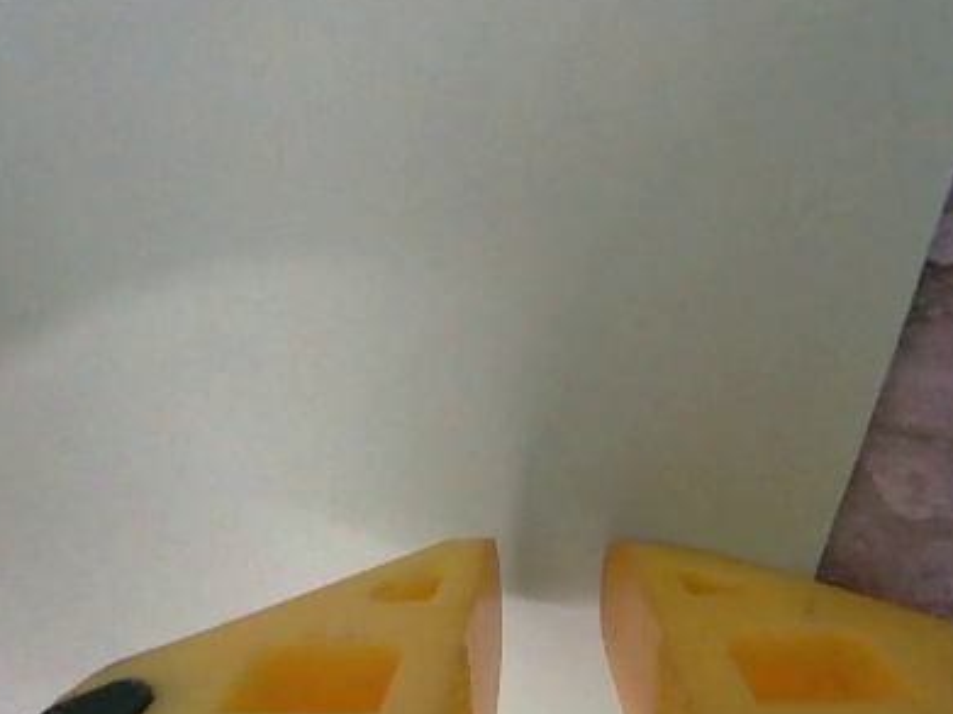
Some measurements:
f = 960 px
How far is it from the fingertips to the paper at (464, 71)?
Around 51 mm
